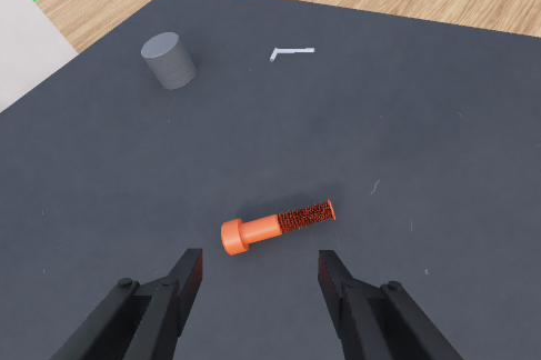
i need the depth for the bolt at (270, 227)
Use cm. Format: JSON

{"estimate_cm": 23.5}

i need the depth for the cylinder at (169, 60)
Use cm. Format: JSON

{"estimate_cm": 37.4}

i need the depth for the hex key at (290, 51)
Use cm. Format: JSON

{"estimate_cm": 38.3}

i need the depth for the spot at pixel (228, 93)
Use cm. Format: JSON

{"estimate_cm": 37.2}

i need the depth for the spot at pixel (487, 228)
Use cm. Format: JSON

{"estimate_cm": 21.4}

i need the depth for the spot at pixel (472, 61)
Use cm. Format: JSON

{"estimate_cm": 30.3}

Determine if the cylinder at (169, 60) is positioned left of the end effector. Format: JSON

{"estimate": true}

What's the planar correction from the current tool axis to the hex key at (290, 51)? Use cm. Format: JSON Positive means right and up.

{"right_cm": 3.4, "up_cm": 14.8}

